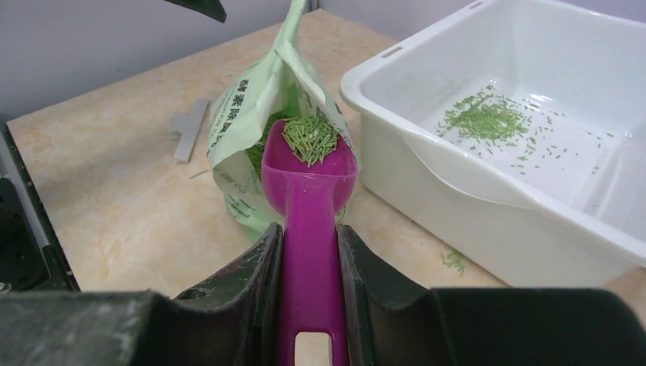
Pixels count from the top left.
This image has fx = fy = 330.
Prompt: Is the magenta scoop at 310,198 farther from the camera than the white litter box at 396,103?
Response: No

Prompt: What is the depth value of the green printed bag at 255,107 in inches? No need to be exact. Just the number.
Response: 9

Prompt: does pixel 2,200 sit closer to the lens than pixel 583,104 does
Response: Yes

Prompt: How far into the scene is the flat white strip at 189,126, counting from the camera in inches? No need to be exact. Just the number.
Response: 20

